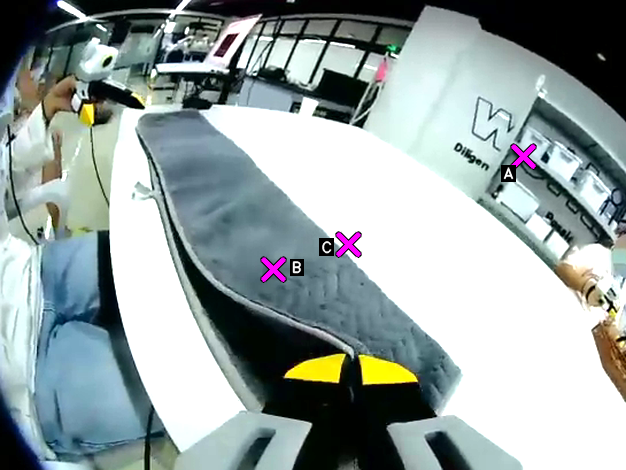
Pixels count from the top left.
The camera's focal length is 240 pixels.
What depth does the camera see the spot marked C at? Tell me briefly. About 31.4 centimetres.
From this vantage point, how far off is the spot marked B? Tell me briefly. 23.0 centimetres.
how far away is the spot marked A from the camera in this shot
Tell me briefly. Estimated at 173.1 centimetres.
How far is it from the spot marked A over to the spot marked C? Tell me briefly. Around 268.5 centimetres.
